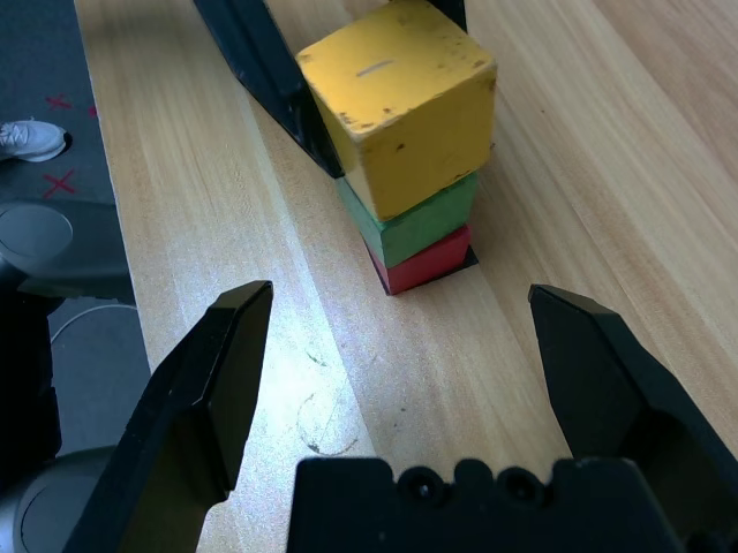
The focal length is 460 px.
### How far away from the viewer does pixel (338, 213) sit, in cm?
It's about 25.3 centimetres away.

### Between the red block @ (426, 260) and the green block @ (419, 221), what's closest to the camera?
Going with the green block.

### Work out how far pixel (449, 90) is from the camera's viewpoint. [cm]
About 11.9 centimetres.

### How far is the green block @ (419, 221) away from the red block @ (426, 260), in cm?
Roughly 3.8 centimetres.

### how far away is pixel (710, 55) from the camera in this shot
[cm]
26.1 centimetres from the camera.

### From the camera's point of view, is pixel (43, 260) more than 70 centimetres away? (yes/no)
No

